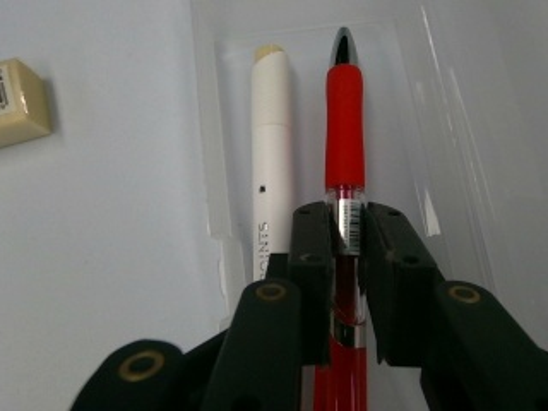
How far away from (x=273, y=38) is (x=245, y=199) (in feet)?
0.198

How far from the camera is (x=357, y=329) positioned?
82 millimetres

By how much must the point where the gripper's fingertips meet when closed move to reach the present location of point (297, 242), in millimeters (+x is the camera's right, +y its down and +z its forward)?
(-14, 1, -33)

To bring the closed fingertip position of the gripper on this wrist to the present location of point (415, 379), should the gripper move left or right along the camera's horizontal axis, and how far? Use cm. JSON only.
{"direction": "right", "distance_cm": 2.1}

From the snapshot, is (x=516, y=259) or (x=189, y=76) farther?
(x=189, y=76)

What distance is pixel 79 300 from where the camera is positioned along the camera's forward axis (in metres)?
0.121

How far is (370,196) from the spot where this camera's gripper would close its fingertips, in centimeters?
1.8

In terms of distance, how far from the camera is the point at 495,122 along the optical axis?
121 mm

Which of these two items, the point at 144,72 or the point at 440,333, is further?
the point at 144,72

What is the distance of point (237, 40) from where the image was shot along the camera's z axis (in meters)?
0.136

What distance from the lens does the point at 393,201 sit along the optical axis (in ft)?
0.388

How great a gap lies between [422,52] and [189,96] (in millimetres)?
84

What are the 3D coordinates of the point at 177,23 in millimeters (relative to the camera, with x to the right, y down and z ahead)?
(-35, -67, 139)

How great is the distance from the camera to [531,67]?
0.124 m

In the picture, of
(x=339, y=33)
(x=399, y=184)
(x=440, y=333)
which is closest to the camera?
(x=440, y=333)

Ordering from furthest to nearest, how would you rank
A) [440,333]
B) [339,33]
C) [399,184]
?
[399,184], [339,33], [440,333]

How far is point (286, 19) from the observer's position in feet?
0.446

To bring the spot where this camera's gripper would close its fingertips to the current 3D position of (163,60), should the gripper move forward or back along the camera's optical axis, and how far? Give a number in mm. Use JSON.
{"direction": "forward", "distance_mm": 25}

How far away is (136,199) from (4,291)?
0.159ft

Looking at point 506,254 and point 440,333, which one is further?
point 506,254

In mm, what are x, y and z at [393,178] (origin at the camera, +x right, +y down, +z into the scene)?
(39, -9, 120)

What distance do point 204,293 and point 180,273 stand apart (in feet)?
0.033

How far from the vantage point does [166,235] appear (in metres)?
0.122

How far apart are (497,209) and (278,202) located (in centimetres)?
7.2

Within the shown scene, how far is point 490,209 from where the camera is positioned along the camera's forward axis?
4.53 inches

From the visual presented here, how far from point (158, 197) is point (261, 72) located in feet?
0.171

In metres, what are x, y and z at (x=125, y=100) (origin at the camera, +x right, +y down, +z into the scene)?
(-0.051, -0.037, 0.134)
